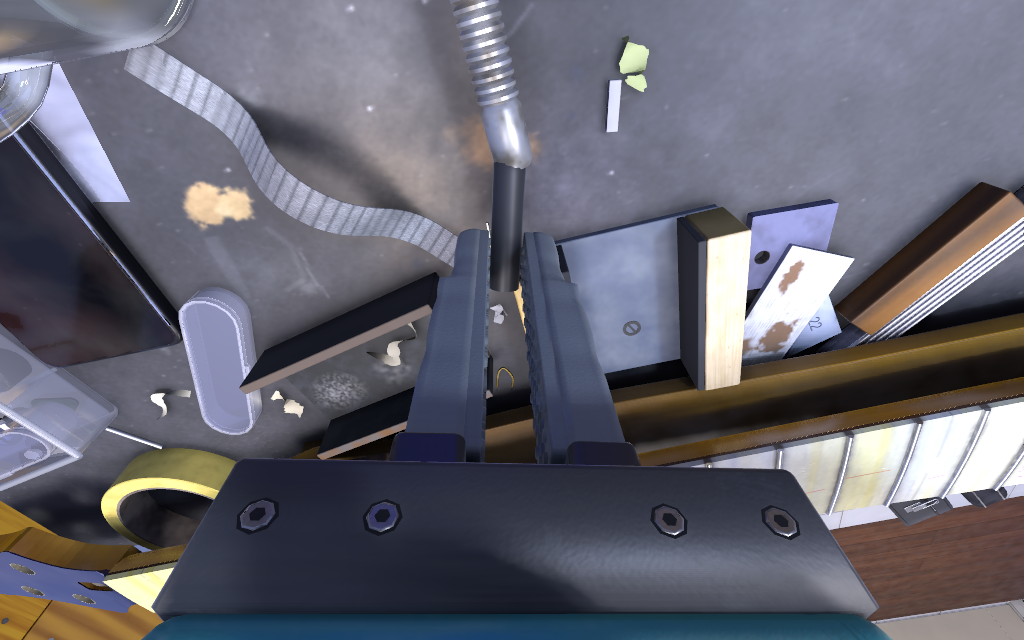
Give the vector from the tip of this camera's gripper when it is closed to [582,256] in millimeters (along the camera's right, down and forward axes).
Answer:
(35, -3, 35)

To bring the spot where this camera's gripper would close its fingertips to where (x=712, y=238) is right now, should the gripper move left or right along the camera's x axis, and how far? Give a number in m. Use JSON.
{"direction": "right", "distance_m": 0.080}

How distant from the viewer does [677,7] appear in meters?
0.153

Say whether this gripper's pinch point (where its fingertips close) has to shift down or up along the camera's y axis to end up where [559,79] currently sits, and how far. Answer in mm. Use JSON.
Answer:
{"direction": "up", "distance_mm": 63}

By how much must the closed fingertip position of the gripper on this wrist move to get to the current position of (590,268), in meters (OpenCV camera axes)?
(0.039, 0.002, 0.039)

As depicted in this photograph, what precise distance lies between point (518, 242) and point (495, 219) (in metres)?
0.012

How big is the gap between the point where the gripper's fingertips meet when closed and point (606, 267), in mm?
61

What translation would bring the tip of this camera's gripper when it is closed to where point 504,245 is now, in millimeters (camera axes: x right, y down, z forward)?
(0, -1, -10)

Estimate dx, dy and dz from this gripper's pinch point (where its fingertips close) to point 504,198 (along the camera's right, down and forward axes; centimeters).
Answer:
(0.0, -1.6, -1.6)

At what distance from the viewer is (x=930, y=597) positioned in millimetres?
2144

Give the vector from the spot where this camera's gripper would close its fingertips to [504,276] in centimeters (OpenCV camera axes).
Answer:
(0.0, 1.0, -0.6)

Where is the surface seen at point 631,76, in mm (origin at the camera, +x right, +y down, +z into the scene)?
(44, -89, 162)

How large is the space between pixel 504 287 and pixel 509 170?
0.133 feet

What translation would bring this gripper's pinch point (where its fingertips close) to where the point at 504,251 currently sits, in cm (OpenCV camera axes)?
(0.0, 0.1, -0.9)

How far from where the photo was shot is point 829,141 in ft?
0.590

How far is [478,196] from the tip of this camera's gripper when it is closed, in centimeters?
3.7

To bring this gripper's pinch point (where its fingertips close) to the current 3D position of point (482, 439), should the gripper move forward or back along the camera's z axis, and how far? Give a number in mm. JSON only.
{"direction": "back", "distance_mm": 84}

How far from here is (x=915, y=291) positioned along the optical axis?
0.676ft

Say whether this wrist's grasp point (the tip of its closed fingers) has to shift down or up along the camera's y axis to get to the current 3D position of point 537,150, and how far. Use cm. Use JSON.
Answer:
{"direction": "up", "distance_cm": 4.3}
